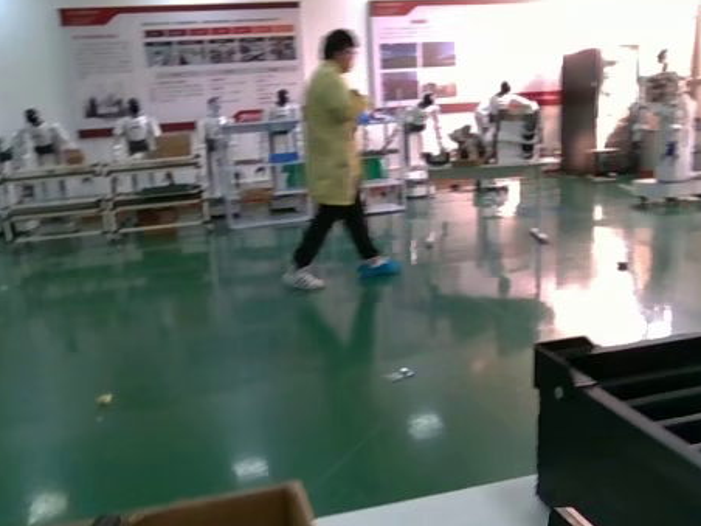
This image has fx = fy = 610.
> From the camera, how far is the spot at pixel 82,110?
21.5 ft
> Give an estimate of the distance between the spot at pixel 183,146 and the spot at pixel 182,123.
2.6 ft
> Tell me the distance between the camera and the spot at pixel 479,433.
7.6 ft
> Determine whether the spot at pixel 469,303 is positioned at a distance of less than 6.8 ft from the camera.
No
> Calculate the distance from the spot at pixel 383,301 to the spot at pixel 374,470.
5.8 ft
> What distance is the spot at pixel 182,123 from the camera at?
22.5 ft
